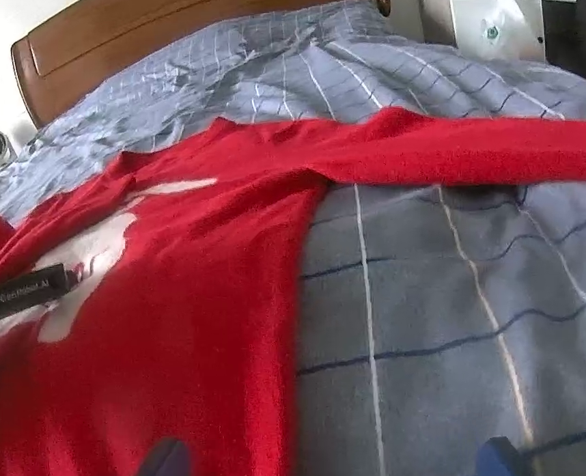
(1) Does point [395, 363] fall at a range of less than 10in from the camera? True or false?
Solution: true
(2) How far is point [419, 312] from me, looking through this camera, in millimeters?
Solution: 158mm
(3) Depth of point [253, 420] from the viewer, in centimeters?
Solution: 13.5cm
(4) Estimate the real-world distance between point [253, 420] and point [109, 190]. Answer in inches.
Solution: 12.3in
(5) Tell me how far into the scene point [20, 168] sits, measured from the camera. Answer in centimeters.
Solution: 102.1cm
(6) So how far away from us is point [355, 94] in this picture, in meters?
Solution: 0.463m
